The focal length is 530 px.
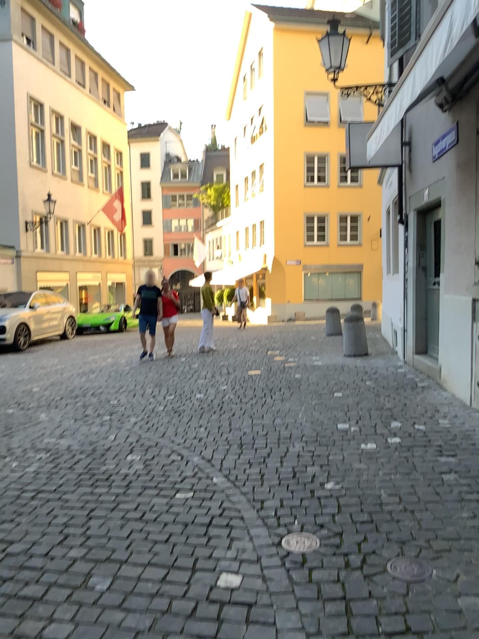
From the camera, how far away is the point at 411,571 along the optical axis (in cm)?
224

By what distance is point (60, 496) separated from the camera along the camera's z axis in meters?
3.10

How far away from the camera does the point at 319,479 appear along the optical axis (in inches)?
130

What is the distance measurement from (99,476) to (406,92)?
3.34 metres

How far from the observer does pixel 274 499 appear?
3061mm

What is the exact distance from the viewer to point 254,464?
3627 millimetres

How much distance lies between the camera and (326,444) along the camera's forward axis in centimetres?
396

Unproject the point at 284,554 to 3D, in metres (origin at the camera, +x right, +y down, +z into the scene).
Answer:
(0.21, 1.11, 2.45)

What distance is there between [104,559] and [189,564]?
386 mm

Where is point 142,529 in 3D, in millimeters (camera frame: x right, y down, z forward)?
(-486, 1094, 2686)

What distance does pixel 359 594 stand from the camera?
6.95ft

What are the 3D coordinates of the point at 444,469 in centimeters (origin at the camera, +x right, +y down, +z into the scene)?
(128, 98, 332)

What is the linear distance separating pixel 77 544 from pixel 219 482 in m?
1.03

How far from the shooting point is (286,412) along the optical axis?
495cm

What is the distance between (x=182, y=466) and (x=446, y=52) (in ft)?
9.54

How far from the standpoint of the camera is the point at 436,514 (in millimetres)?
2744
